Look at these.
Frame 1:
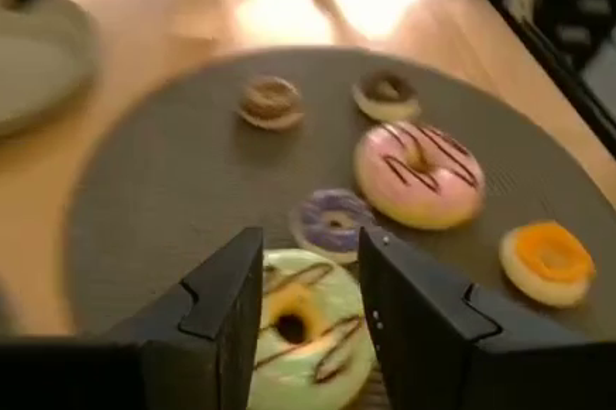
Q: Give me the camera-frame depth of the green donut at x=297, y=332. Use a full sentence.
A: Seen from the camera, the green donut at x=297, y=332 lies at a depth of 21 centimeters.
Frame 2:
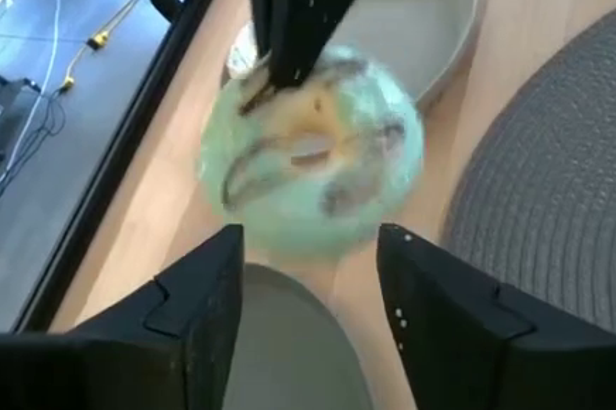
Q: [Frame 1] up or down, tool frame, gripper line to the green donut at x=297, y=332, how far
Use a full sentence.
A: In the gripper's frame, the green donut at x=297, y=332 sits relative to its pointing line, up or down, at 9 centimeters down.
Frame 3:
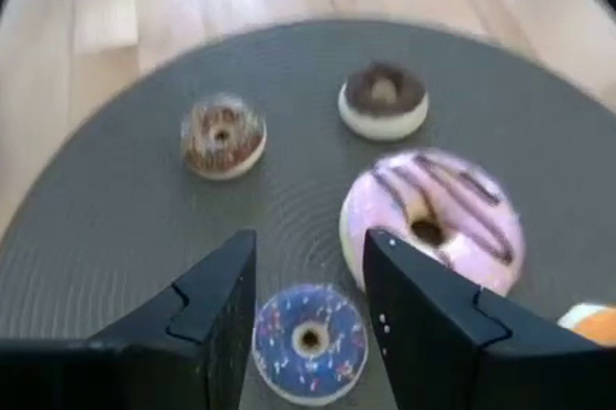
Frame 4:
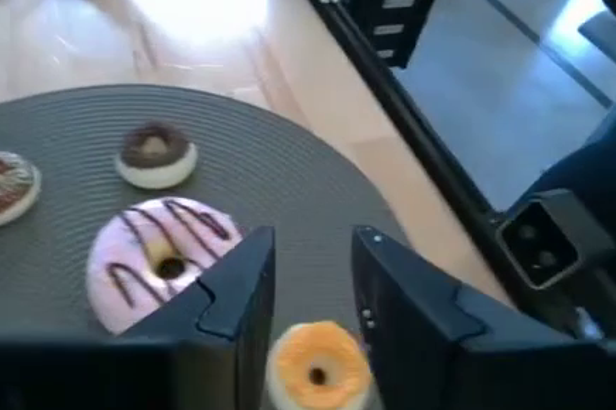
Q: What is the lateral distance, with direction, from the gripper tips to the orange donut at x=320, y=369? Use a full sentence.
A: The lateral shift required before the jaws line up with the orange donut at x=320, y=369 is 1 centimeter to the right.
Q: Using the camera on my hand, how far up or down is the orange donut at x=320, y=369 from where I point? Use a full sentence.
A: Looking through the wrist camera, the vertical separation between the gripper's forward line and the orange donut at x=320, y=369 is 10 centimeters down.
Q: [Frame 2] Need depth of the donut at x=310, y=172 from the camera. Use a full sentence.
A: The camera sees the donut at x=310, y=172 at a depth of 15 centimeters.
